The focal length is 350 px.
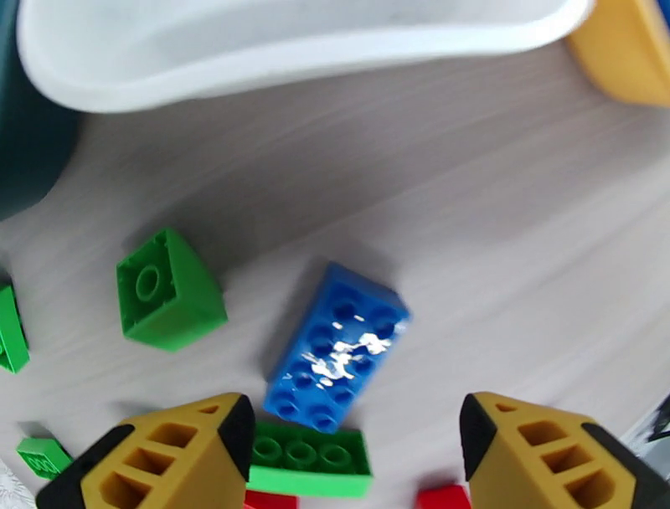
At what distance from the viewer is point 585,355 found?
0.166 m

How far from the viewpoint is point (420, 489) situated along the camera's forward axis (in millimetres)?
175

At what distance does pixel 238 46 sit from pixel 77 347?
0.153m

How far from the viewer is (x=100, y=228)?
117mm

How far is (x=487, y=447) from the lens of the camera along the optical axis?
0.231ft

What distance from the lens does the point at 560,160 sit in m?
0.134

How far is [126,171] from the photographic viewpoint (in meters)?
0.113

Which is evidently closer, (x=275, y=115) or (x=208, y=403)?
(x=208, y=403)

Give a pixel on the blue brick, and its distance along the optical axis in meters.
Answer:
[337,345], 0.119 meters

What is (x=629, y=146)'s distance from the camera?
13.7 cm

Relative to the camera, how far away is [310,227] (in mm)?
128

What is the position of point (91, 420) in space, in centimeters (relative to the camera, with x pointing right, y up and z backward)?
(-14.4, -9.8, -13.8)

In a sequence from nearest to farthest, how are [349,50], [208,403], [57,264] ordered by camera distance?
[349,50] < [208,403] < [57,264]

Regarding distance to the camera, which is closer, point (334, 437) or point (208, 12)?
point (208, 12)

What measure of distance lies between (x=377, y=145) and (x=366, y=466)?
0.134 m

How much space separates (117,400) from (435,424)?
6.50 inches

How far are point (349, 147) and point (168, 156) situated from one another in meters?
0.067

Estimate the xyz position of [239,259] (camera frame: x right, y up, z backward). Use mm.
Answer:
(-39, -4, -128)
